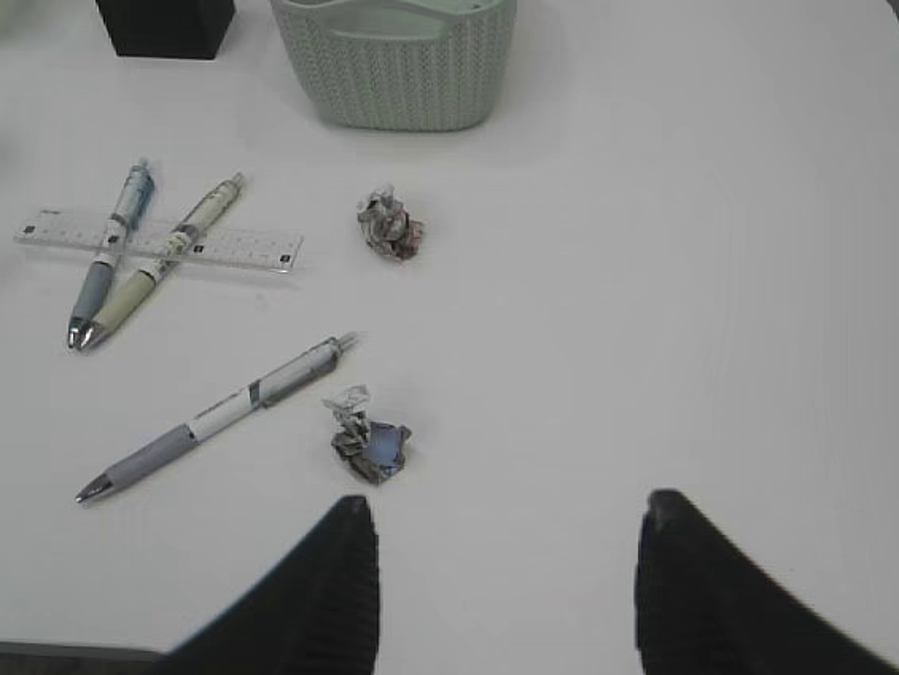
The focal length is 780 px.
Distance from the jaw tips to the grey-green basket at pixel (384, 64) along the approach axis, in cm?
41
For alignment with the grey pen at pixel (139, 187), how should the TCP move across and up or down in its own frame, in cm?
left: 21, down: 3
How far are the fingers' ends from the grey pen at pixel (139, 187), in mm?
440
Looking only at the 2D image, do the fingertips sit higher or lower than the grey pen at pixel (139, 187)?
lower
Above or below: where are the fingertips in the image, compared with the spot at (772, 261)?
below
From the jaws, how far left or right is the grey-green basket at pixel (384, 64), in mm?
left: 65
